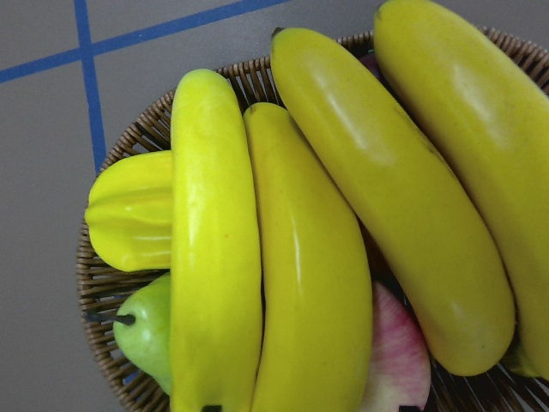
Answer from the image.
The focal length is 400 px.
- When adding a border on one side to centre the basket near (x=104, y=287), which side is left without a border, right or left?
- right
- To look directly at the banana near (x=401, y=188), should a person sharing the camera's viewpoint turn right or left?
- right
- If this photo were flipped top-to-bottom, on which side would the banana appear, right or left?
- right
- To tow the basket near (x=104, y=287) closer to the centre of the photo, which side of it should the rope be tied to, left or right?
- right
